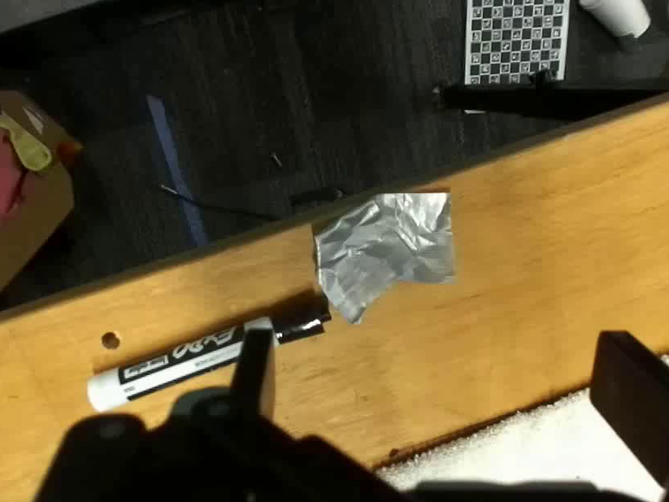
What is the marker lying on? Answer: A wooden surface
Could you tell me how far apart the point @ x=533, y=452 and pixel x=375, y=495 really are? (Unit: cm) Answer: Around 28.3 centimetres.
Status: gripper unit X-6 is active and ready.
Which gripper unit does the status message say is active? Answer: The active gripper unit is X-6.
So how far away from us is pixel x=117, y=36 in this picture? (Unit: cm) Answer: Around 102.8 centimetres.
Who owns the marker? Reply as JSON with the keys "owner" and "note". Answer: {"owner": null, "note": "The photo can't show who owns the marker."}
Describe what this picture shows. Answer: A marker and a crumpled silvery sheet lie on a wooden surface, with a dark area holding a checkered board beyond it and dark gripper parts in the foreground.
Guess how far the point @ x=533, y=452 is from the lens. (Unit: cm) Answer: Around 33.4 centimetres.
